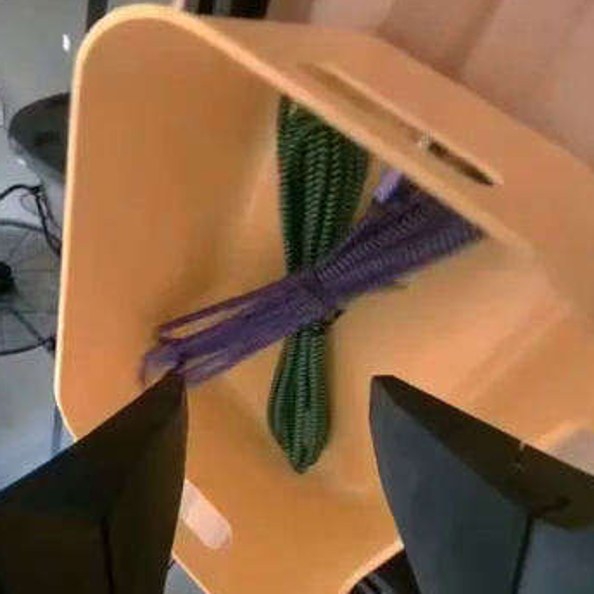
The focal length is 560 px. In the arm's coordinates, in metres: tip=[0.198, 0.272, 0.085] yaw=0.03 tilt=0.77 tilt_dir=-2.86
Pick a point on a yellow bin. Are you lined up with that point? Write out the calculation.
Yellow bin: at (501, 328)
Where the gripper would land if lowered straight down: (487, 249)
Error right in the image: about 0.009 m
Error up in the image: about -0.025 m
Image right, in the arm's axes = (cos(yaw), sin(yaw)) = (cos(0.03), sin(0.03)) = (1.000, 0.030)
Image up, in the arm's axes = (-sin(yaw), cos(yaw)) = (-0.030, 1.000)
Move = error right * image right + error up * image up = 0.009 * (1.000, 0.030) + (-0.025) * (-0.030, 1.000) = (0.010, -0.025) m
New position = tip + move = (0.198, 0.272) + (0.010, -0.025) = (0.208, 0.247) m
Length of the move = sqrt(0.010^2 + (-0.025)^2) = 0.027 m
Lined up (within 0.02 m)? 0.027 >= 0.02, so no
